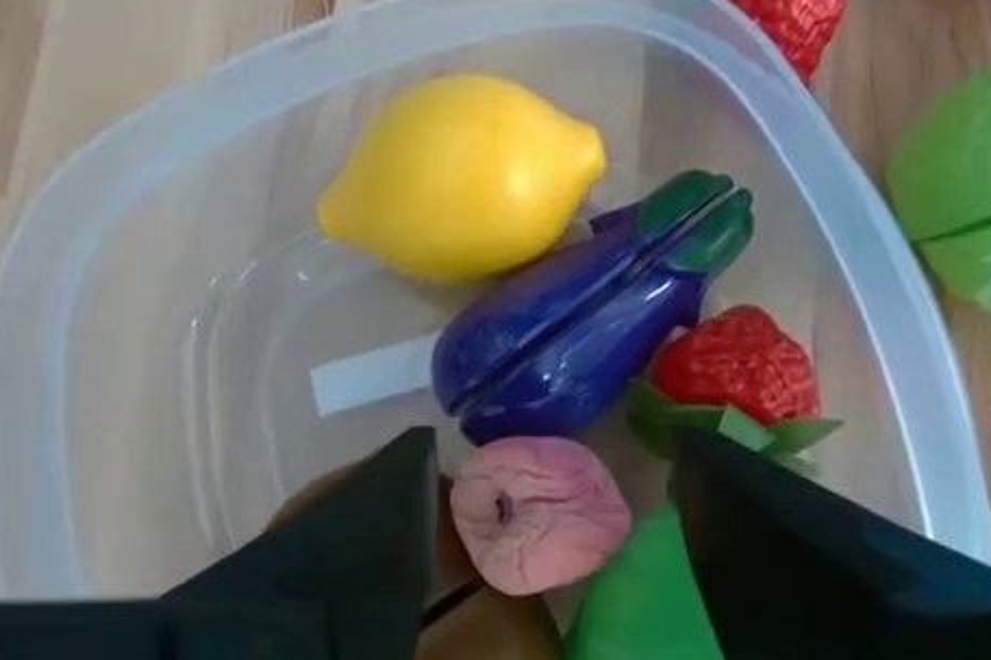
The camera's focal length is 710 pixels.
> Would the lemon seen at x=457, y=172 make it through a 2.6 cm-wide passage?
No.
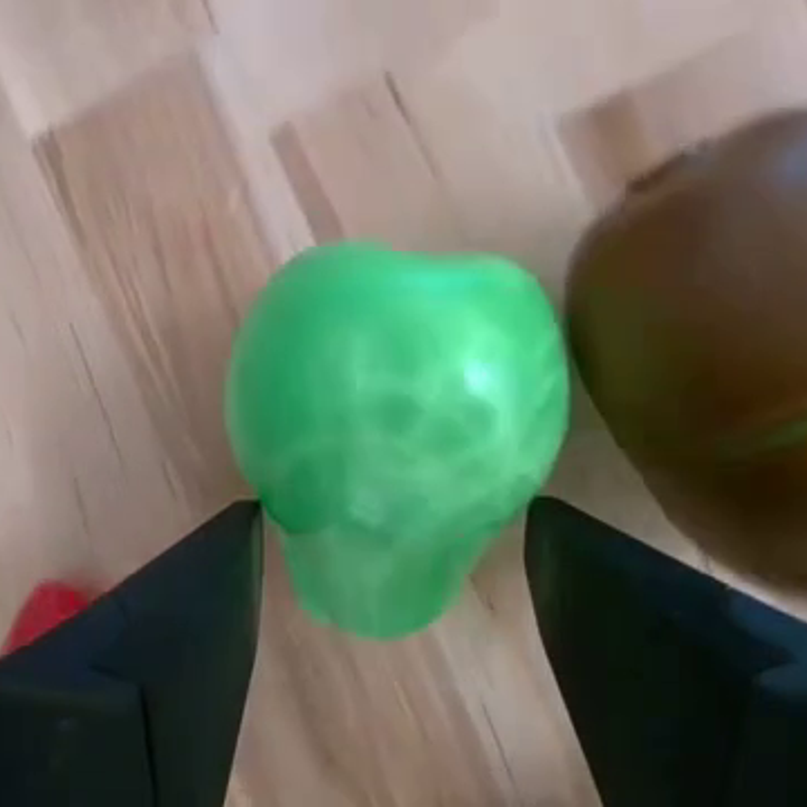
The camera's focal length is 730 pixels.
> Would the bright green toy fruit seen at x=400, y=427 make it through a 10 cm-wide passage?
Yes.
